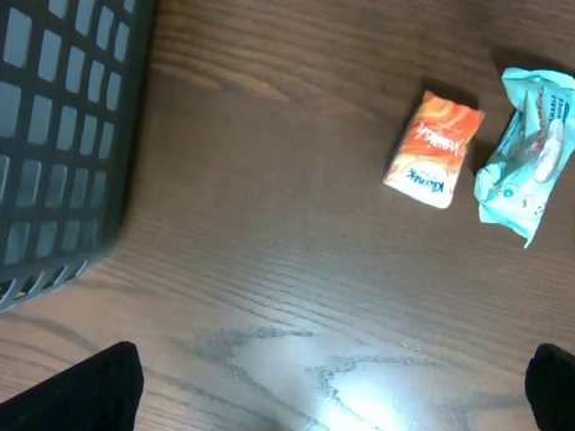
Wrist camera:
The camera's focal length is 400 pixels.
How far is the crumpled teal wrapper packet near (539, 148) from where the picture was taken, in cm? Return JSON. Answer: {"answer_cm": 27.1}
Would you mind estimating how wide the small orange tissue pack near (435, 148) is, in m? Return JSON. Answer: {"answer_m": 0.046}
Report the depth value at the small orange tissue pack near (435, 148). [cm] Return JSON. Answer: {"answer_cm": 28.5}
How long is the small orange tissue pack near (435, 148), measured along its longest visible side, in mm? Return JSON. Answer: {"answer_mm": 74}
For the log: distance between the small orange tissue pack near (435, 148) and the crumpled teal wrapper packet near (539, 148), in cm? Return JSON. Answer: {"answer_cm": 6.9}
